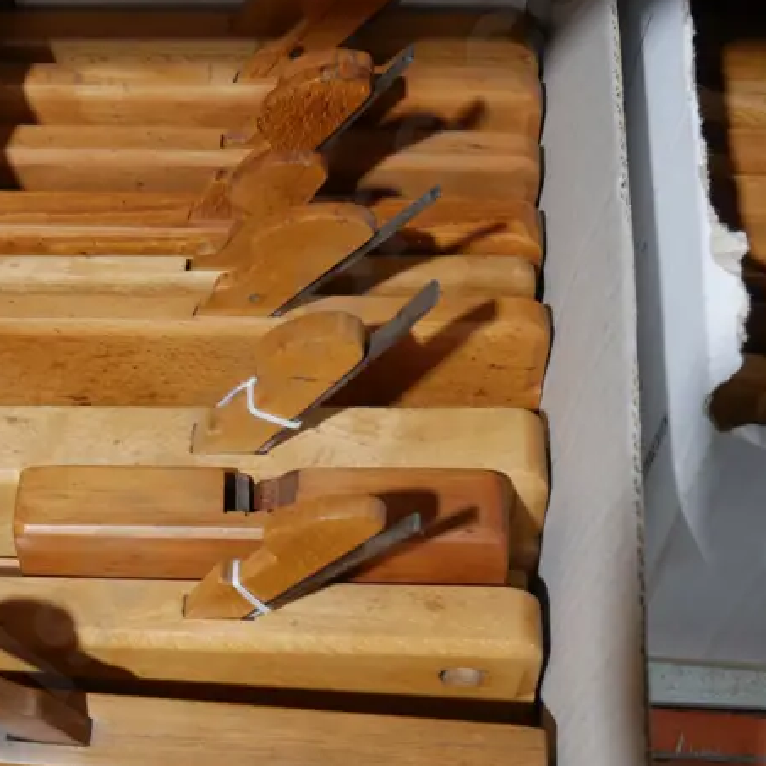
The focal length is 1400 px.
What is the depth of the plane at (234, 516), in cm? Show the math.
Edge pixels: (12, 522), (511, 528)
Actual size ≈ 16.5 cm
Apparent size = √((511 - 12)² + (528 - 522)²) = 499 px
Distance = focal length · actual size / apparent size = 1400 · 16.5 / 499 = 46.3 cm
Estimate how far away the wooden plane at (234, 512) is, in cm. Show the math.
Edge pixels: (14, 522), (511, 528)
Actual size ≈ 16.4 cm
Apparent size = √((511 - 14)² + (528 - 522)²) = 497 px
Distance = focal length · actual size / apparent size = 1400 · 16.4 / 497 = 46.2 cm
